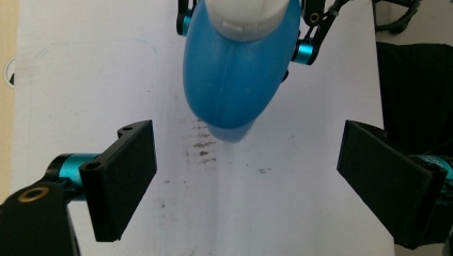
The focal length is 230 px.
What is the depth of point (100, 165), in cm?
6.8
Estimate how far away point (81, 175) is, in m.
0.07
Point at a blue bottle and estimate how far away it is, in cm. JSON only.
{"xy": [235, 70], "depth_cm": 10.0}
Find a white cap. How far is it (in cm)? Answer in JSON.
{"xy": [246, 19], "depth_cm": 8.4}
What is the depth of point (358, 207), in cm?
29.5
